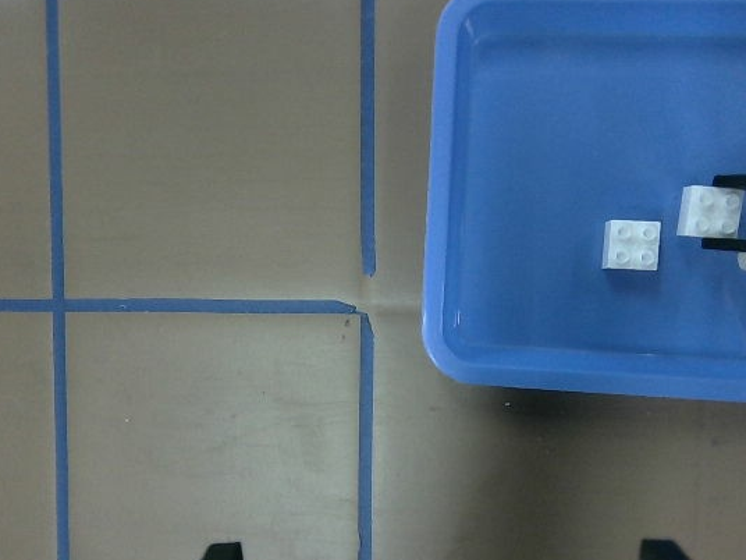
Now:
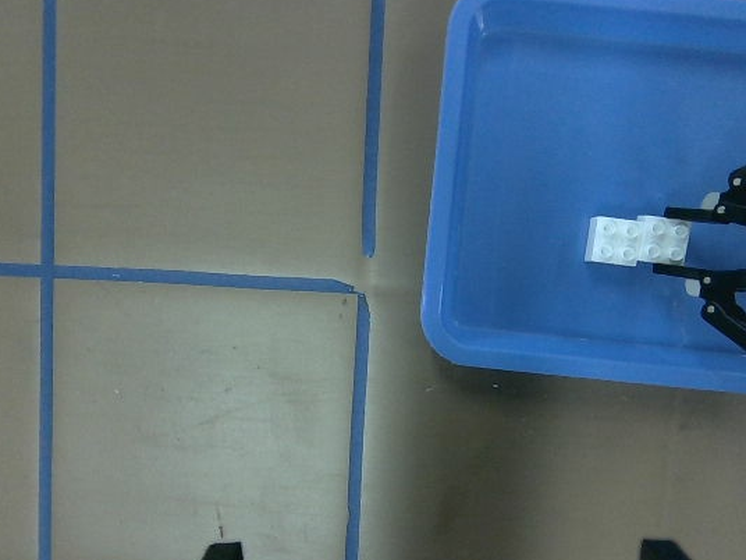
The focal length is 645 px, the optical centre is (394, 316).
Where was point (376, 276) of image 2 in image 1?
[378, 295]
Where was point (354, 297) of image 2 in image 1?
[356, 317]
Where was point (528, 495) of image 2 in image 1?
[547, 519]
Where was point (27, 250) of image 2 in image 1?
[39, 285]
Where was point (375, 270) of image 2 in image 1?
[376, 289]
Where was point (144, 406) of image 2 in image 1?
[154, 434]
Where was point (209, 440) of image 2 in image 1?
[218, 468]
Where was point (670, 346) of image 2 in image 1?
[694, 356]
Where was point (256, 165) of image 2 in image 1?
[254, 188]
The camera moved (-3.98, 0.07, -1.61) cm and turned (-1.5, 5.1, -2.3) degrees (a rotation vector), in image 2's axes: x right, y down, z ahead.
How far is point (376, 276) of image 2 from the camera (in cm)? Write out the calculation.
Same point in image 1: (378, 295)
Lens distortion: small
With the camera's turn undone = (378, 295) rotated by (1.5, -5.1, 2.3) degrees = (321, 276)
Parallax in x = 321 − 376 = -55 px
Pixels from centre = 321 − 394 = -73 px
Depth = (focal length × move right − pixels from centre × move ahead) ÷ parallax = (645 × (-3.98) − (-73) × (-1.61)) ÷ (-55) = (-2567.1 − 117.53) ÷ (-55) = -2684.63 ÷ (-55) = 48.8 cm
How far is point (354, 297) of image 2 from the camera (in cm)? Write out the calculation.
Same point in image 1: (356, 317)
Lens distortion: small
With the camera's turn undone = (356, 317) rotated by (1.5, -5.1, 2.3) degrees = (298, 297)
Parallax in x = 298 − 354 = -56 px
Pixels from centre = 298 − 394 = -96 px
Depth = (focal length × move right − pixels from centre × move ahead) ÷ parallax = (645 × (-3.98) − (-96) × (-1.61)) ÷ (-56) = (-2567.1 − 154.56) ÷ (-56) = -2721.66 ÷ (-56) = 48.6 cm
